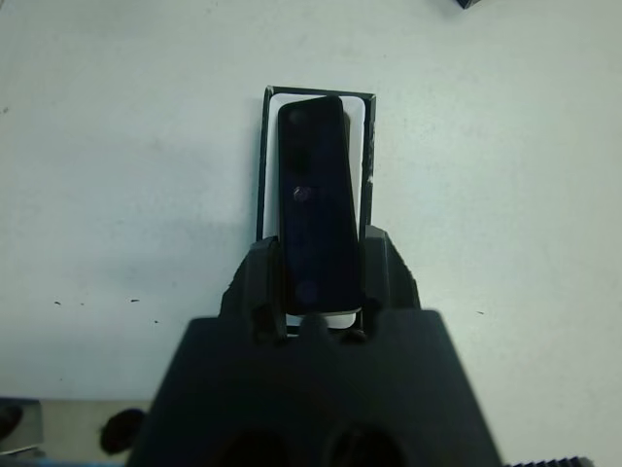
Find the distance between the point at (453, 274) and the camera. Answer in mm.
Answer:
150 millimeters from the camera.
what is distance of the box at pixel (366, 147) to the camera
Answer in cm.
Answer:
About 12.9 centimeters from the camera.
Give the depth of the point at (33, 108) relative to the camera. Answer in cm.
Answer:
The camera is 14.1 centimeters from the point at (33, 108).
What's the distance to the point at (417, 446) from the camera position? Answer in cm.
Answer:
Its depth is about 4.2 centimeters.
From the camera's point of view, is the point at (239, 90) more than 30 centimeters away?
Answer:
nope
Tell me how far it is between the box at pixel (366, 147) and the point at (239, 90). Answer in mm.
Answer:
Somewhere around 73 millimeters.
